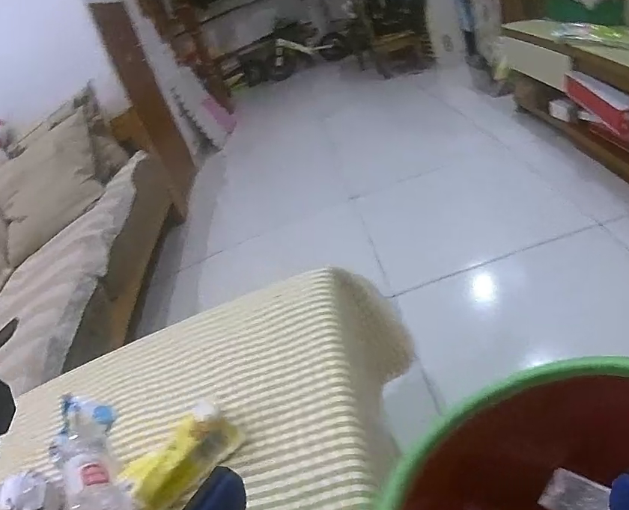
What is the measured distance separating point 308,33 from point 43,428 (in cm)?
445.8

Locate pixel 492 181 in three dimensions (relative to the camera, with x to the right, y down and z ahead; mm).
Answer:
(562, -255, 1412)

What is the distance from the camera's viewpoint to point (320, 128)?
2449 mm

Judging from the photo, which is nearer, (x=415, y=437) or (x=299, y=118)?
(x=415, y=437)

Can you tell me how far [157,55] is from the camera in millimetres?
2502

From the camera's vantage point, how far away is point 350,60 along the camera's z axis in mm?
3896

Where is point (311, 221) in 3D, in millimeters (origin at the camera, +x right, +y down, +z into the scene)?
(-14, -116, 1605)

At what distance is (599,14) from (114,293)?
6.026 ft

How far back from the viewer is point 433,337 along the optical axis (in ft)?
3.161

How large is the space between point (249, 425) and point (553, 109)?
5.137 ft

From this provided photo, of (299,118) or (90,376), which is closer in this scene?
(90,376)

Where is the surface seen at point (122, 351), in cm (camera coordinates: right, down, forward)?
(-24.7, 10.7, 53.9)

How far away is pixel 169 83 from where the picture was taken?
259.1cm

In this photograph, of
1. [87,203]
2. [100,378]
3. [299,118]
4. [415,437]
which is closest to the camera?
[100,378]

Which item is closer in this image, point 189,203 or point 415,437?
point 415,437

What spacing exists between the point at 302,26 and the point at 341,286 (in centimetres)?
436.7

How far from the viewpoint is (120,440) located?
1.362ft

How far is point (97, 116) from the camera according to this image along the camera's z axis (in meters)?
1.685

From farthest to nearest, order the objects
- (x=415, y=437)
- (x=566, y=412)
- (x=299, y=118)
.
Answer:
(x=299, y=118)
(x=415, y=437)
(x=566, y=412)

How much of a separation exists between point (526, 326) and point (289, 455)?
0.731 m

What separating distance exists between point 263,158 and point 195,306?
1142 millimetres

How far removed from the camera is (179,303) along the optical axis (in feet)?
4.965

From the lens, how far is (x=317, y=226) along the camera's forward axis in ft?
5.113
